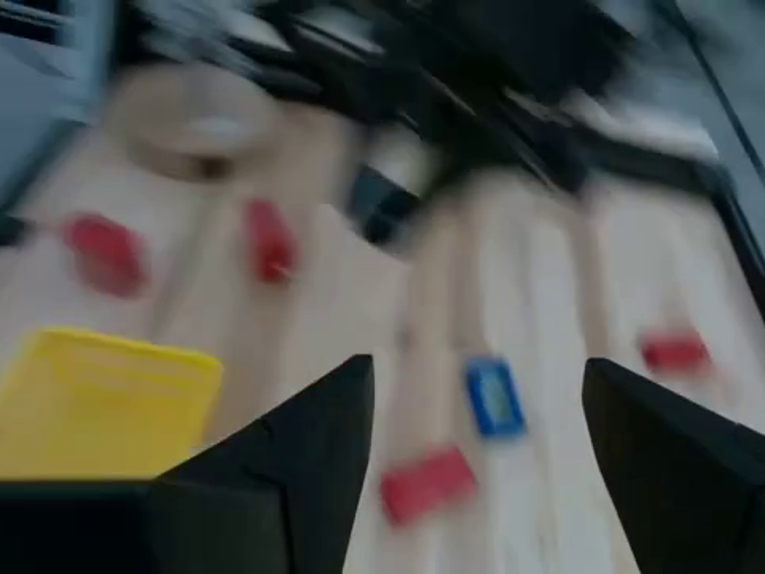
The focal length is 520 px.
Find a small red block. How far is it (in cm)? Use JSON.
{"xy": [426, 485], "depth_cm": 35.8}
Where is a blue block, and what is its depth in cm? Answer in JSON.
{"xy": [490, 380], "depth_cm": 42.6}
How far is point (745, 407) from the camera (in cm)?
49.3
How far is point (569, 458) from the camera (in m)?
0.415
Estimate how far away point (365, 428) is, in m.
0.095
